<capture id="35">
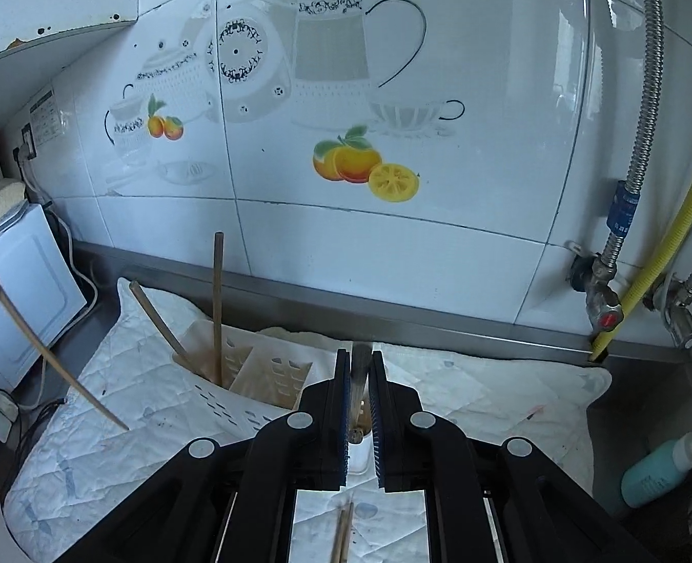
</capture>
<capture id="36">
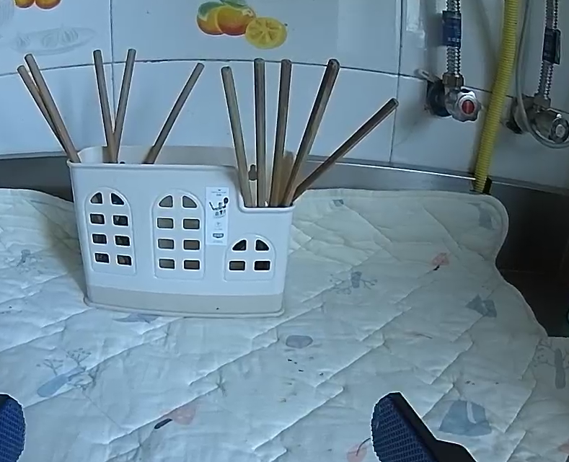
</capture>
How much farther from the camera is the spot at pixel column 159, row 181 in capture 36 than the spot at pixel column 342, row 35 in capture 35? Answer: 14.6 centimeters
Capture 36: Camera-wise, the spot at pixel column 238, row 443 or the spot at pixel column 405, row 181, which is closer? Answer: the spot at pixel column 238, row 443
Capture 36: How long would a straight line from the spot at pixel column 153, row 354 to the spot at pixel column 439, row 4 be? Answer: about 49.0 centimeters
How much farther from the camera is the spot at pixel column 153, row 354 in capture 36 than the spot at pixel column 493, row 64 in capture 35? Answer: 15.6 centimeters
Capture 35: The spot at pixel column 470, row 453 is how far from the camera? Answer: about 6.4 centimeters
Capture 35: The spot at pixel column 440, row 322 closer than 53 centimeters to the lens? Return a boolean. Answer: true
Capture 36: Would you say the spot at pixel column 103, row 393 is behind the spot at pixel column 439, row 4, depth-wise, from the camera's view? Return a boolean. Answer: false
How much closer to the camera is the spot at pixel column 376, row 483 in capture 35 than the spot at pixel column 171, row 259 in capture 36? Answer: 8.3 centimeters
